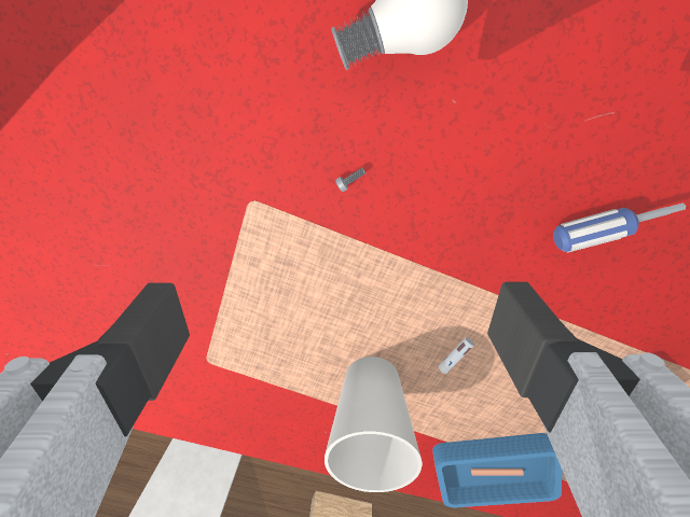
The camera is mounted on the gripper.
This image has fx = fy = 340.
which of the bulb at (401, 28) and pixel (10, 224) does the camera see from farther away Pixel (10, 224).
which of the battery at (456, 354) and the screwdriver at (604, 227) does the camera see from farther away The battery.
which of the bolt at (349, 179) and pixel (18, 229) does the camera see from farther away Pixel (18, 229).
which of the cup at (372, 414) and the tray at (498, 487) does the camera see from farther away The tray.
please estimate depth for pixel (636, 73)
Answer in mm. 228 mm.
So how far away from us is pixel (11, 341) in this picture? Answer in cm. 38.0 cm.
